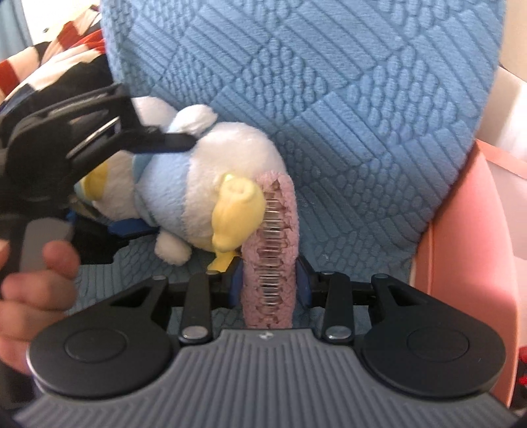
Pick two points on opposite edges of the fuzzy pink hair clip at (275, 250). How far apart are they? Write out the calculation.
Physical size ~ 3.0 cm
Opposite edges: (241, 249), (298, 251)
Size in pixels = sqrt((298 - 241)**2 + (251 - 249)**2) = 57 px
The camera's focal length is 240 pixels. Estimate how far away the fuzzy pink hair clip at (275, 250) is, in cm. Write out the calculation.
Distance from the camera = focal length * physical size / size in pixels = 240 * 3.0 / 57 = 12.6 cm
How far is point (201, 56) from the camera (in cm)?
15.8
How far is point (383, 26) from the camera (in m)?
0.10
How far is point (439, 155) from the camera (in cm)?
13.9
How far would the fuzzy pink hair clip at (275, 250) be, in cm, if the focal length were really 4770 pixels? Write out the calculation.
Distance from the camera = focal length * physical size / size in pixels = 4770 * 3.0 / 57 = 251.1 cm
